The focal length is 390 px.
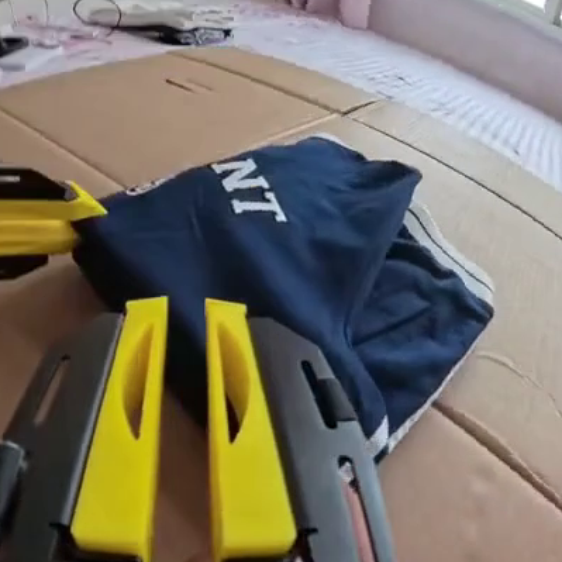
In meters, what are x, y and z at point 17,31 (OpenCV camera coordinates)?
(-0.964, -1.014, 1.139)

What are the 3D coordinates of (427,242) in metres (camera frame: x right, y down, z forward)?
(0.190, -0.049, 0.501)

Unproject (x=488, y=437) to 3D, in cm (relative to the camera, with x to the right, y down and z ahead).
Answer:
(22.7, 15.8, 38.1)

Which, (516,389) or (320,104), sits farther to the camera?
(320,104)

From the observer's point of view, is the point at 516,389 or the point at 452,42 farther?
the point at 452,42

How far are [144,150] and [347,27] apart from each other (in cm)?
266.5

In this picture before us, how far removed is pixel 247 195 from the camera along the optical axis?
17.11 inches

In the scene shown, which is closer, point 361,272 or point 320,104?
point 361,272

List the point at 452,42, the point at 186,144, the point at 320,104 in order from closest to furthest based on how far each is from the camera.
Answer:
the point at 186,144
the point at 320,104
the point at 452,42

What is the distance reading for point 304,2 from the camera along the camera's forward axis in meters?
2.75

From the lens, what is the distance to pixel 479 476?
346 mm

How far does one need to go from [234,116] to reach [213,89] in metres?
0.19

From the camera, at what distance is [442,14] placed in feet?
8.22

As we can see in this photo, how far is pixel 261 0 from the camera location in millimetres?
2655

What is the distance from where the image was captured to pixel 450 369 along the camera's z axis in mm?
384

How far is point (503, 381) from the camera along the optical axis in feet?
1.46

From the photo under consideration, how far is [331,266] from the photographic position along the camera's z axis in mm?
401

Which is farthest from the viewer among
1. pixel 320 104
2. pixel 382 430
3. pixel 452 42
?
pixel 452 42

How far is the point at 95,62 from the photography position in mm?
1017

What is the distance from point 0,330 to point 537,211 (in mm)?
1068

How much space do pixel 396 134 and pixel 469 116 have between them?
32.64 inches

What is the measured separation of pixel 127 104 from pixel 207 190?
0.52 m

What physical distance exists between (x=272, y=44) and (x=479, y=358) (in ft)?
5.52
